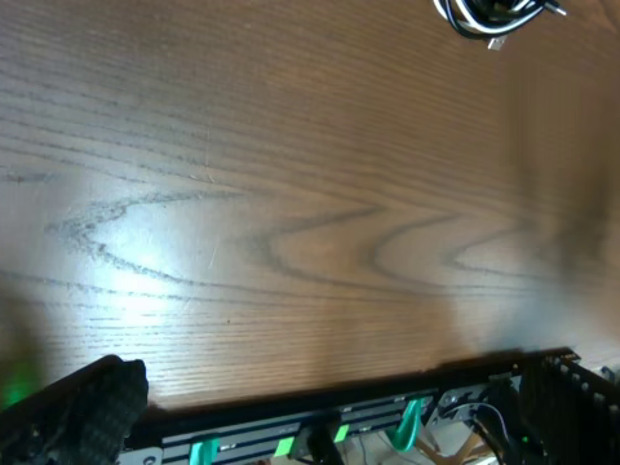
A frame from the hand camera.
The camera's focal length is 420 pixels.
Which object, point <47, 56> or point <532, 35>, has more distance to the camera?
Point <532, 35>

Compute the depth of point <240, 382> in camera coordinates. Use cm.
About 36.7 cm

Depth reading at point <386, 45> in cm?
About 26.1 cm

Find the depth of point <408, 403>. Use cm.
About 46.4 cm

